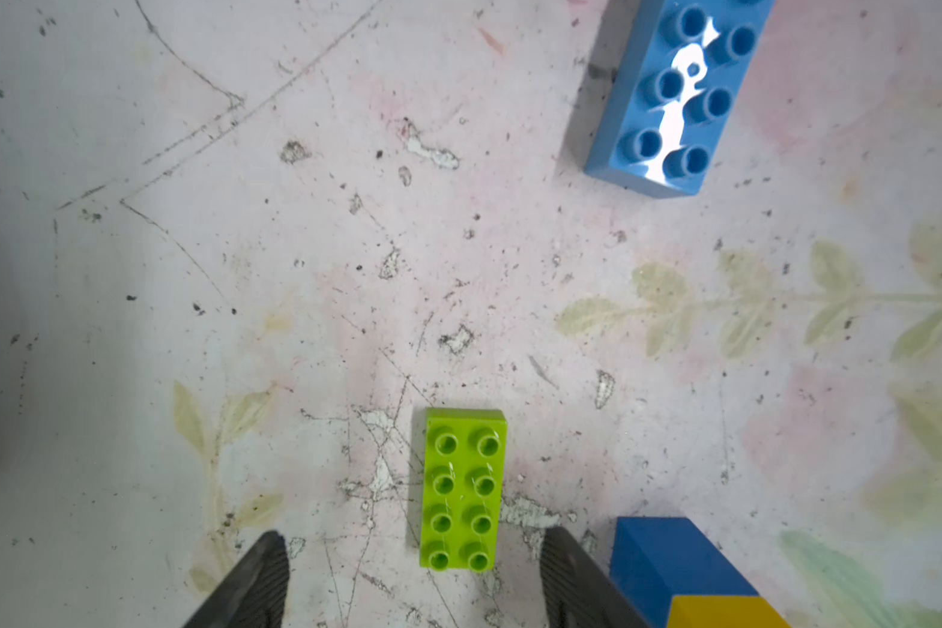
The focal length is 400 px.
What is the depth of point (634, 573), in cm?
16.3
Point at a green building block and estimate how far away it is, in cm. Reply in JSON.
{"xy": [465, 433], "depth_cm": 15.8}
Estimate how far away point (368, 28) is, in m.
0.137
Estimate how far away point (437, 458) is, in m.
0.160
